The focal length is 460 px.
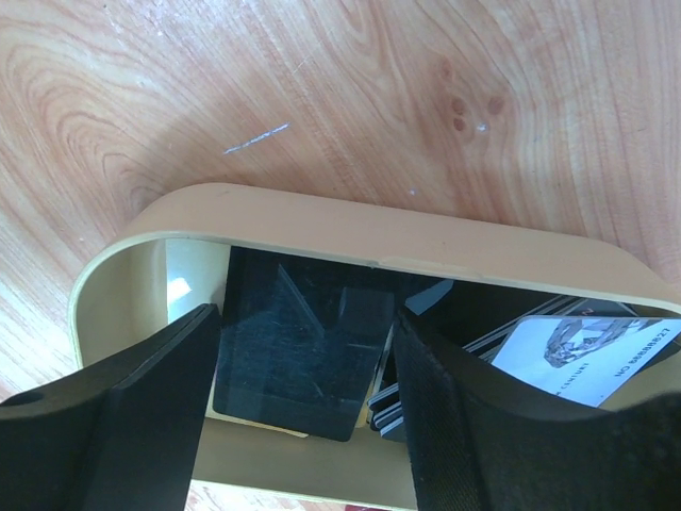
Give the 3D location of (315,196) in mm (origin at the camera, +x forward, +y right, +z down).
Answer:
(141, -8, -18)

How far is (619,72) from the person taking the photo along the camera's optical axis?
0.131m

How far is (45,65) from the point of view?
132 mm

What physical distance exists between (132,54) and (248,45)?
0.035m

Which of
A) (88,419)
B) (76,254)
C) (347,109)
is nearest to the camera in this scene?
(88,419)

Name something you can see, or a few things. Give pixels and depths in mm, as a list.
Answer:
- tray (384, 229): 123 mm
- white printed card (598, 347): 132 mm
- dark glossy card (299, 363): 152 mm

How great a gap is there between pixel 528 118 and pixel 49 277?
177 mm

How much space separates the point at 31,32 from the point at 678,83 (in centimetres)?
18.6

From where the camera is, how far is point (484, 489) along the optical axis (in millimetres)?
68

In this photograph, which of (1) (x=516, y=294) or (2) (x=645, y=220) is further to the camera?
(2) (x=645, y=220)

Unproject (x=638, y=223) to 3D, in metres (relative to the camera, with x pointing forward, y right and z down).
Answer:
(0.154, 0.098, -0.011)

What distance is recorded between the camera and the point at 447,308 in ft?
0.451

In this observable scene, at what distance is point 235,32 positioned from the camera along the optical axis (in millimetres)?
127

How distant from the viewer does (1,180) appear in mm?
150

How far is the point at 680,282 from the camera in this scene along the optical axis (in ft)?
0.542

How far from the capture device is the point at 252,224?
0.115 m

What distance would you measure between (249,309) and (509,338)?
0.076 meters
